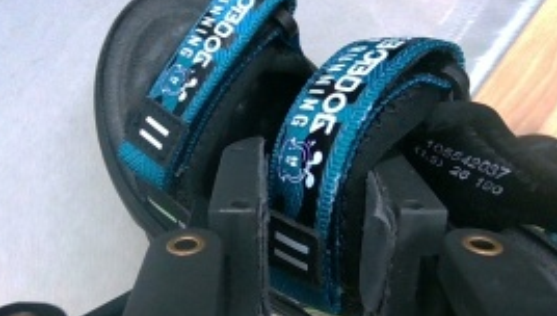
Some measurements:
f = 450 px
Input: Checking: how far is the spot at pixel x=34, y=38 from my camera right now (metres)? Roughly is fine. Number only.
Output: 0.22
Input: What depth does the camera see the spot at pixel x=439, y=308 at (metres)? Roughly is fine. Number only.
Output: 0.08
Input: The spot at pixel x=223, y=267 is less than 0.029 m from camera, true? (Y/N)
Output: N
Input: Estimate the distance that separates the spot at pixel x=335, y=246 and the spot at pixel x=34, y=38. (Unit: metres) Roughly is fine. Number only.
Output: 0.20
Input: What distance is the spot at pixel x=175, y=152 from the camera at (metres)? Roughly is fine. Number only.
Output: 0.12
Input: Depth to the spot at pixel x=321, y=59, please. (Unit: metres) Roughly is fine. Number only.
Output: 0.22
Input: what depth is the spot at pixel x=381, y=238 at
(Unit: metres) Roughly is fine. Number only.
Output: 0.09
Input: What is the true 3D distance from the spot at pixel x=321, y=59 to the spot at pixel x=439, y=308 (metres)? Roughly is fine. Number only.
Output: 0.16
